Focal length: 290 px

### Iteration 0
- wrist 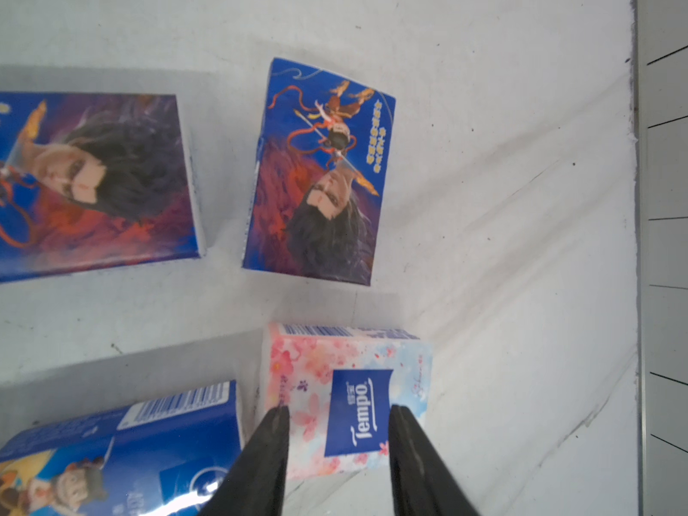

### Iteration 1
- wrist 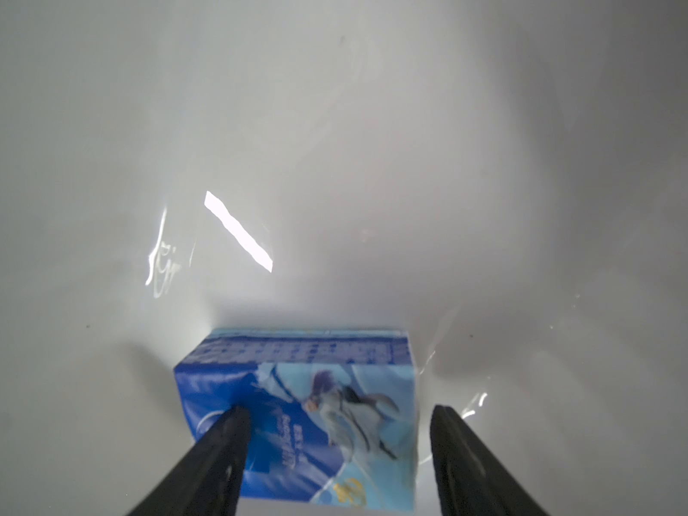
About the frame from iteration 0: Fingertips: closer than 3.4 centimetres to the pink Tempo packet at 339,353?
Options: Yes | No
Yes
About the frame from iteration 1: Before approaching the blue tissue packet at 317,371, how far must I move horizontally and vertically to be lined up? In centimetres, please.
0.8 centimetres left, 2.0 centimetres up
